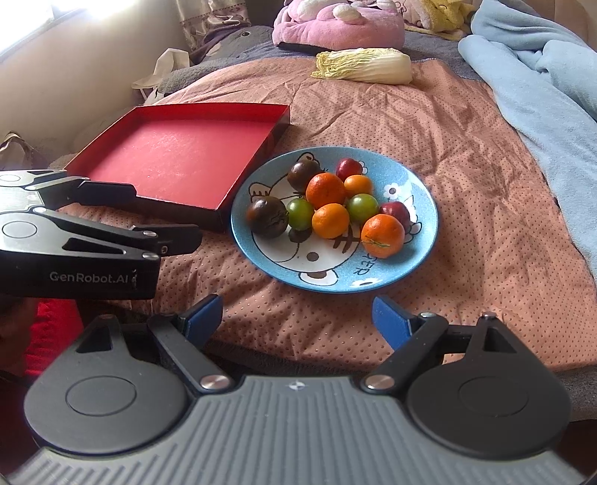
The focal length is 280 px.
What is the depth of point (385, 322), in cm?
11.2
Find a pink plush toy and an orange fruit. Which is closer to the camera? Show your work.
Pink plush toy: pixel (328, 24), depth ≈ 53.9 cm
Orange fruit: pixel (382, 233), depth ≈ 22.9 cm
Compare the depths: 22.9 < 53.9
Closer to the camera: orange fruit
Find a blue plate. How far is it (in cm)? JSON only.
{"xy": [336, 265], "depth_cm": 25.0}
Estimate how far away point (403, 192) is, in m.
0.293
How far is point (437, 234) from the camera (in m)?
0.252
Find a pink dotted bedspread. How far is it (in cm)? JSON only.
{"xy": [504, 254], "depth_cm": 22.7}
